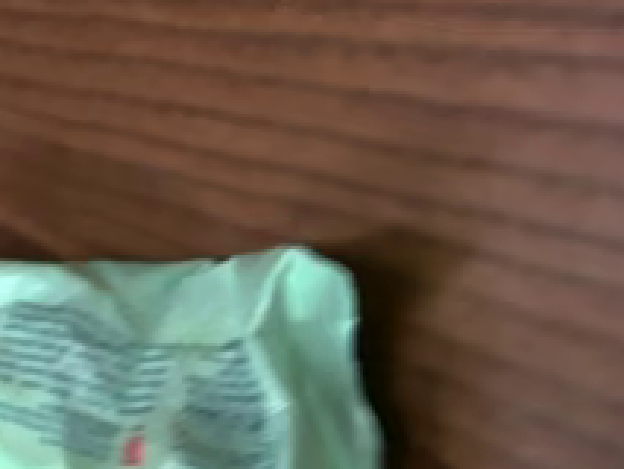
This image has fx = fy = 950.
the surface at (62, 271) camera depth	17.1 centimetres
range to the surface at (353, 48)	16.8 centimetres
the surface at (98, 253) camera depth	20.1 centimetres
depth to the surface at (259, 444)	14.3 centimetres
